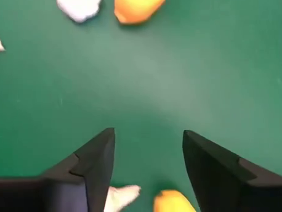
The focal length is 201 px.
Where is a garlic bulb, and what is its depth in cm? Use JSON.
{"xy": [79, 3], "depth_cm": 24.4}
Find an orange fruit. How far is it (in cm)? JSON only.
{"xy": [140, 3], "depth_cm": 22.5}
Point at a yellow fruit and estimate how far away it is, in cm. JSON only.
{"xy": [174, 201], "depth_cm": 23.2}
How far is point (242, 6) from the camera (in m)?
0.260
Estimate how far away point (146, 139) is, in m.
0.263
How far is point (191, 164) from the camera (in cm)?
9.3
